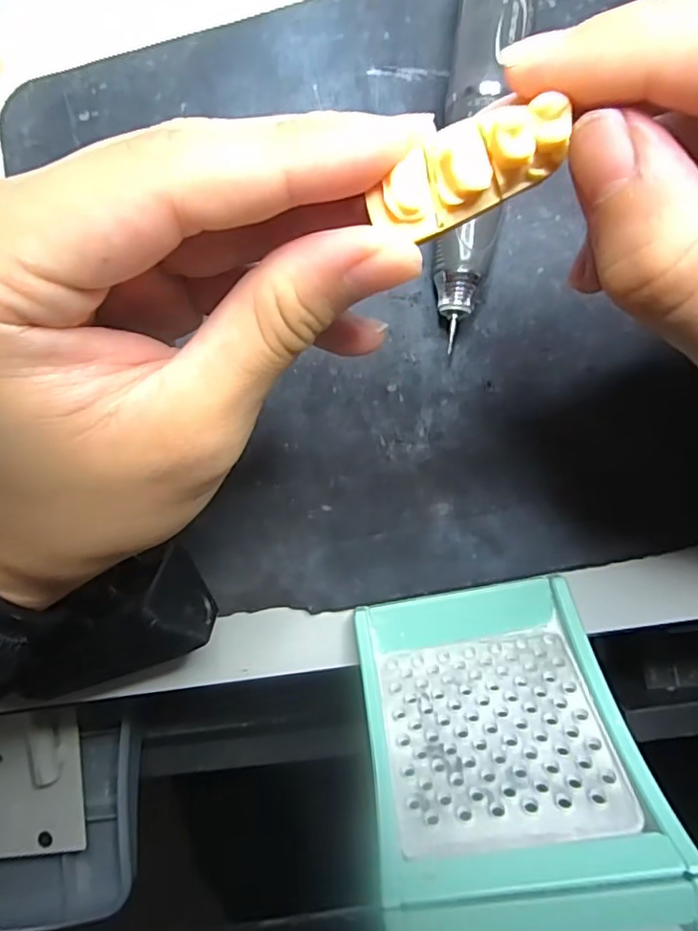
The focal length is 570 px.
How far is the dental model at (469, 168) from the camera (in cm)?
10.3
